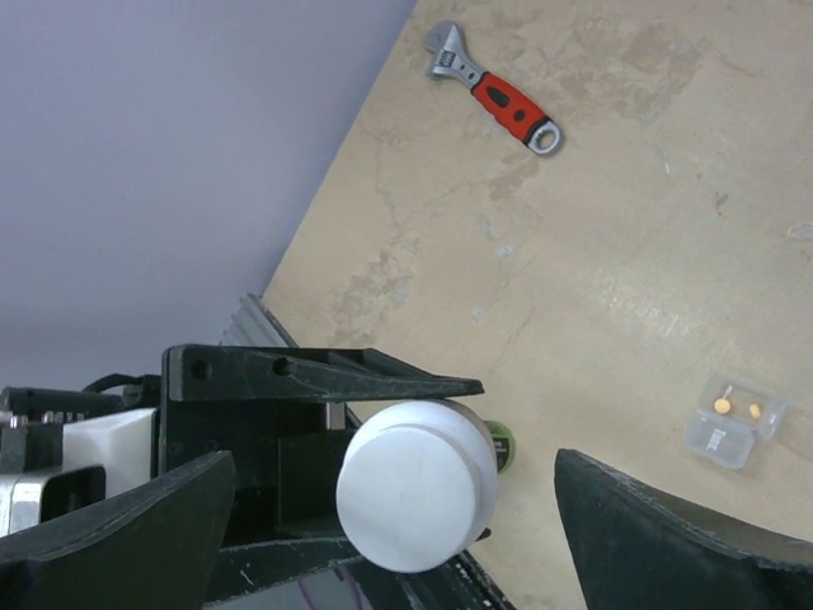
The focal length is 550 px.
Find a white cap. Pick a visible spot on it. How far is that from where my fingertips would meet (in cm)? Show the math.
Where the fingertips would meet: pixel (389, 448), depth ≈ 14.6 cm
White cap: pixel (417, 486), depth ≈ 15.0 cm
Forward = object depth − fingertip depth = 15.0 − 14.6 = 0.4 cm
Right of the fingertips ≈ 0.7 cm
Down from the fingertips ≈ 1.1 cm
Straight-line distance = √(forward² + right² + down²) = √(0.4² + 0.7² + 1.1²) = 1.4 cm
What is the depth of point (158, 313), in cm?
76.0
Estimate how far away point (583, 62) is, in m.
0.528
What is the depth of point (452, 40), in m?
0.631
